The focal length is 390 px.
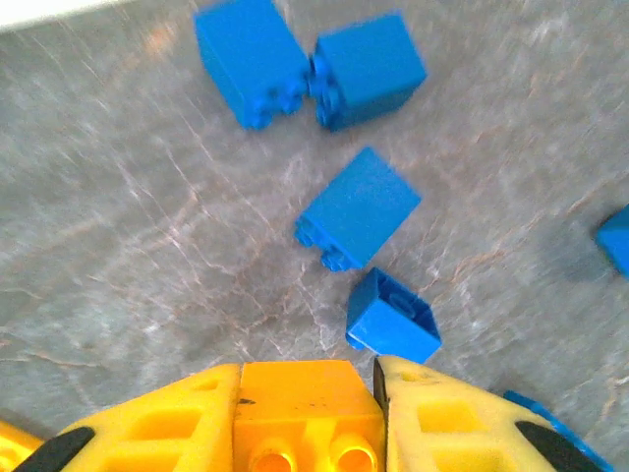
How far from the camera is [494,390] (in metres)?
0.18

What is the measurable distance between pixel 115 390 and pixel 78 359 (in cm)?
2.0

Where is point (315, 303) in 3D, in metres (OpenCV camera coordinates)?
(0.003, 0.030, 0.175)

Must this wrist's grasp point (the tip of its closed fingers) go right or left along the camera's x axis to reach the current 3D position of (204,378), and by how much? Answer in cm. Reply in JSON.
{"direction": "left", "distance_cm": 2.3}

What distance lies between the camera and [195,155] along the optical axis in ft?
0.57

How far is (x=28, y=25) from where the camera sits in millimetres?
168

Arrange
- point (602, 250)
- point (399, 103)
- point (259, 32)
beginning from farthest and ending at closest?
point (602, 250)
point (399, 103)
point (259, 32)

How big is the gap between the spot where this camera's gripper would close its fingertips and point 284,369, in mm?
14

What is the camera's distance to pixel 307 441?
8.0cm

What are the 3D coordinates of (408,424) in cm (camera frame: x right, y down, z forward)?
(1.6, 3.1, 6.3)

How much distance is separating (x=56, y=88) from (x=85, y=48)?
2.2cm

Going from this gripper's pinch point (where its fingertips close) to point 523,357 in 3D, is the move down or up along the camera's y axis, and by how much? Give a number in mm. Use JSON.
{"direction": "down", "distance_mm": 24}

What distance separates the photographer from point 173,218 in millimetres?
169

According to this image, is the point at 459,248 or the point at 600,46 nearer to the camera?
the point at 459,248

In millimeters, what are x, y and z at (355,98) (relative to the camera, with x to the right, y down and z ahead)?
(18, -55, 155)

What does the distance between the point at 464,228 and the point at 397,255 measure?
1.48 inches

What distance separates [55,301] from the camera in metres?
0.16

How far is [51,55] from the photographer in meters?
0.17

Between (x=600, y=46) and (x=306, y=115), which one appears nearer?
(x=306, y=115)

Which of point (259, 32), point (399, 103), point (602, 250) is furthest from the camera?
point (602, 250)

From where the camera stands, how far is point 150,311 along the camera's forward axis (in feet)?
0.54

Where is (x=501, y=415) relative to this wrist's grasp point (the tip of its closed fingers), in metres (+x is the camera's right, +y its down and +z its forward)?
(0.031, -0.005, -0.029)

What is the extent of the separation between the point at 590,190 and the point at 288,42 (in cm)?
17.5

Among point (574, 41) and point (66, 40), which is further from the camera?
point (574, 41)

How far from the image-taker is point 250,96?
0.488ft

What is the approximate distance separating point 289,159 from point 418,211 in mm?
67

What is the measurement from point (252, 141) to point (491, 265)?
131mm
